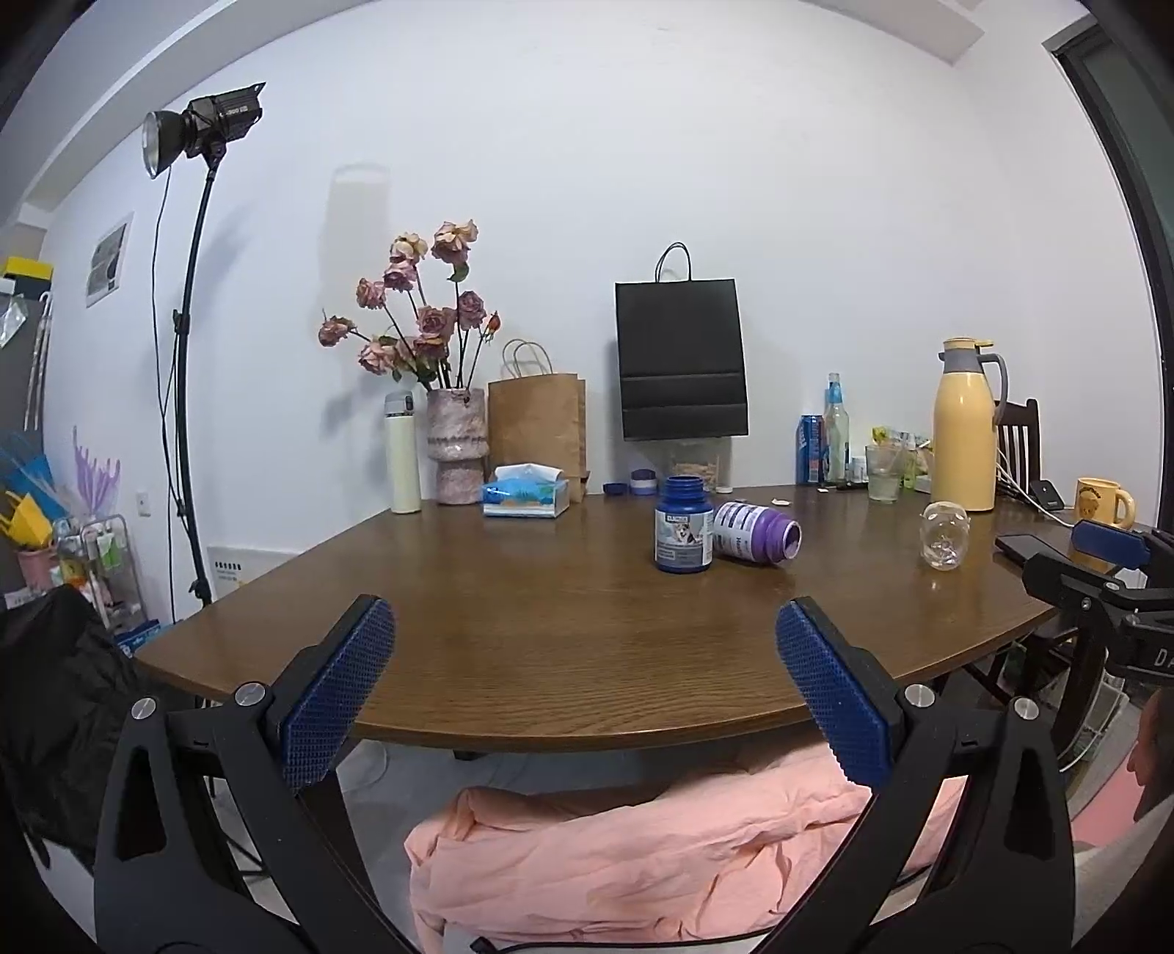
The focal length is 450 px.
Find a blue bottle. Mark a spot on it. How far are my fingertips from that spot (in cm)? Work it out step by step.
Where the fingertips would meet: at (583, 585), depth ≈ 13.1 cm
Blue bottle: at (682, 541), depth ≈ 44.9 cm
Ahead = object depth - fingertip depth = 44.9 - 13.1 = 31.8 cm
Right of the fingertips ≈ 10.1 cm
Down from the fingertips ≈ 4.1 cm
Distance = √(ahead² + right² + down²) = √(31.8² + 10.1² + 4.1²) = 33.6 cm
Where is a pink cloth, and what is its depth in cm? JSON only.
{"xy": [564, 856], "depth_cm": 17.7}
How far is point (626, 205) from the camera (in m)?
0.920
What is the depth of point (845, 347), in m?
0.957
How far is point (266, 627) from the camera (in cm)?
31.0
